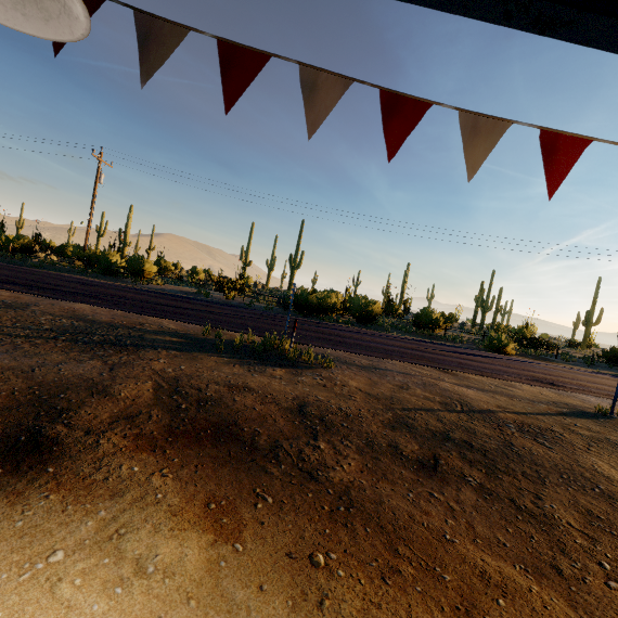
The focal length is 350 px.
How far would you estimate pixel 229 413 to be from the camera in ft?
15.5

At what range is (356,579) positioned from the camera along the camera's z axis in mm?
2514

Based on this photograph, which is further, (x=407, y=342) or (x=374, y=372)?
(x=407, y=342)

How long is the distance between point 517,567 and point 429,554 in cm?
79

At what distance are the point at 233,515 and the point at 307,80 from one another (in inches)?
126

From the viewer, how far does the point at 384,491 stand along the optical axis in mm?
3687

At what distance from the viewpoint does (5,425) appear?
342 cm

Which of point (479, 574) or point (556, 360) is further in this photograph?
point (556, 360)

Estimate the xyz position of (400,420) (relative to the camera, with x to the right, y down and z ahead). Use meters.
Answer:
(1.50, 1.83, 5.77)

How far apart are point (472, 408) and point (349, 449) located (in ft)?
13.2

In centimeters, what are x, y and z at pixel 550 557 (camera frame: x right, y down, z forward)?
(219, 226, 323)

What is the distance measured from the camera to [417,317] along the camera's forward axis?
24.5 metres

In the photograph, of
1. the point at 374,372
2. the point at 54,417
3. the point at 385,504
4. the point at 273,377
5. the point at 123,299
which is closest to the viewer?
the point at 385,504

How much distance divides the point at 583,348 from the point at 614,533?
49.3m

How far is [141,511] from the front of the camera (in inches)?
105

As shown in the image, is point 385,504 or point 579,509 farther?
point 579,509

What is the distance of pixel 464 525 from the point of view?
344 cm

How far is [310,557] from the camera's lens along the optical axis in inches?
103

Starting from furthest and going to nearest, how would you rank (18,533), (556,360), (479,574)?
(556,360) → (479,574) → (18,533)

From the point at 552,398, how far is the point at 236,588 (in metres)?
10.4

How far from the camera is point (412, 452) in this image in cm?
470

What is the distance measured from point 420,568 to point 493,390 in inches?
301

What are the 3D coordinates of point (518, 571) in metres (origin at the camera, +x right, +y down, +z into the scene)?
(1.76, 2.21, 2.97)
